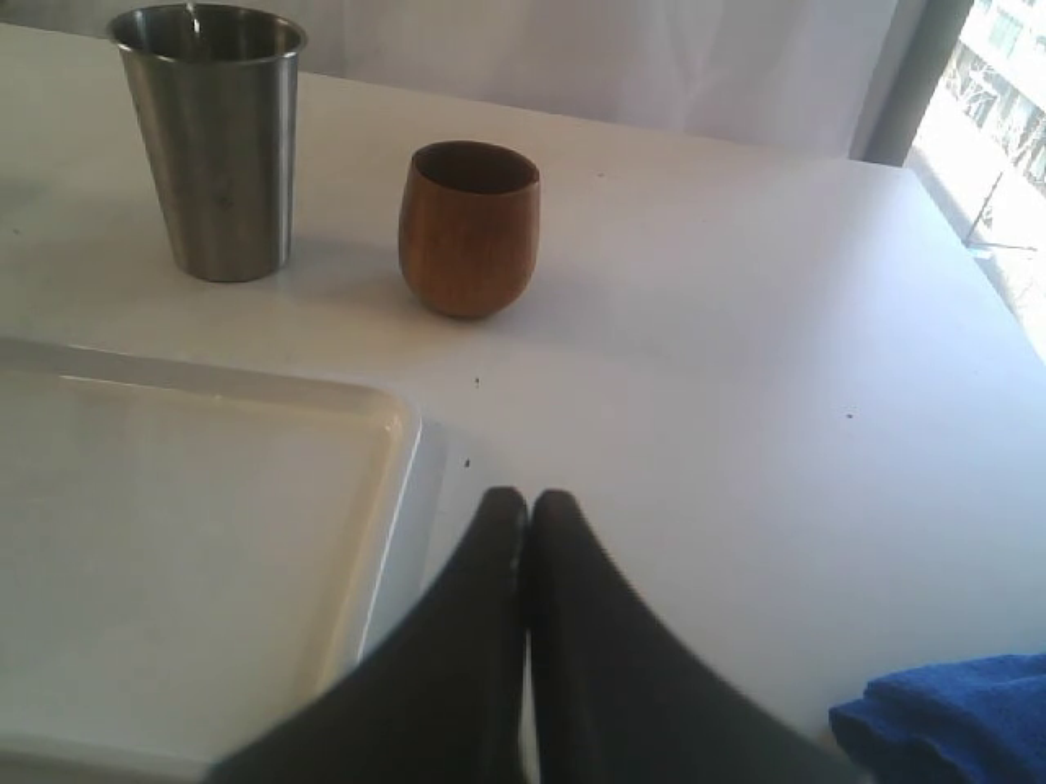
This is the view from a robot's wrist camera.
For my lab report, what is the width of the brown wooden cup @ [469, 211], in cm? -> Maybe 7.2 cm.
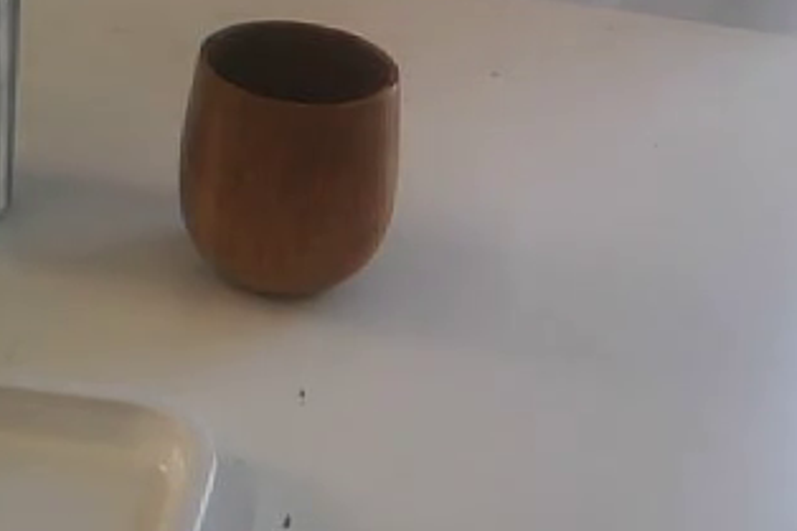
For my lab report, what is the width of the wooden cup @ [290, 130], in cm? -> Maybe 7.2 cm.
